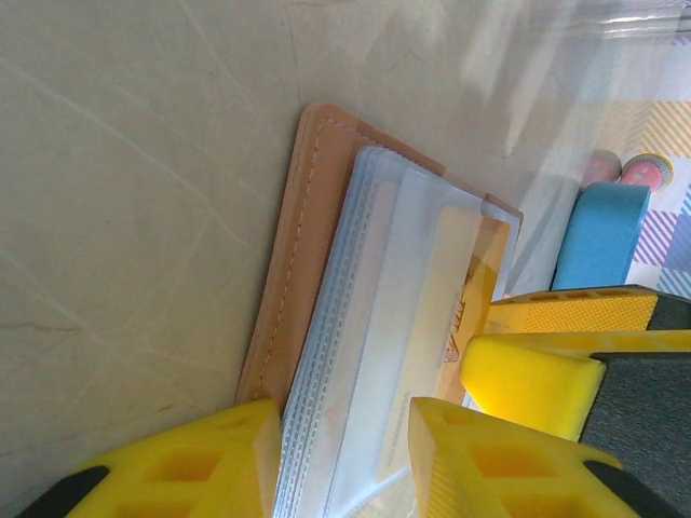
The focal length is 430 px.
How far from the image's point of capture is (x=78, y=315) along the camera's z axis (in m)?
0.059

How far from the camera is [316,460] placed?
97 mm

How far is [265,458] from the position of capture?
0.077 meters

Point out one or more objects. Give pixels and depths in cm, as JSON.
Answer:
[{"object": "blue tray", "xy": [600, 237], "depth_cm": 30.9}, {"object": "card", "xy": [488, 264], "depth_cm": 15.7}]

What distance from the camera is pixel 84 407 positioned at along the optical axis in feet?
0.206

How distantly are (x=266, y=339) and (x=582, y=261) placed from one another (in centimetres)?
30.3

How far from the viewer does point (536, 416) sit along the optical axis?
10.4 centimetres

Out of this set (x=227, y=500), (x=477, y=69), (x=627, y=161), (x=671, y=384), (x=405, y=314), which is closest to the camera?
(x=227, y=500)

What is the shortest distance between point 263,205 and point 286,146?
12 mm

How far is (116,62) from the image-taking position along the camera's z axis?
0.178 ft

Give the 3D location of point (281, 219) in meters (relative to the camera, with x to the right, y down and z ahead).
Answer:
(-0.011, -0.008, 0.084)

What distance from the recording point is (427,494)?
0.077 meters

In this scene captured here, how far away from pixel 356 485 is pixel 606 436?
63mm

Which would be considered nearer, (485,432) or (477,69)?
(485,432)

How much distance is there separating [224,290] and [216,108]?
32mm

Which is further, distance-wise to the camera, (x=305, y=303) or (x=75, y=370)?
(x=305, y=303)

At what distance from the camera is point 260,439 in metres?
0.074

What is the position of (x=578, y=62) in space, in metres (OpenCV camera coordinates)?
(0.134, -0.111, 0.235)
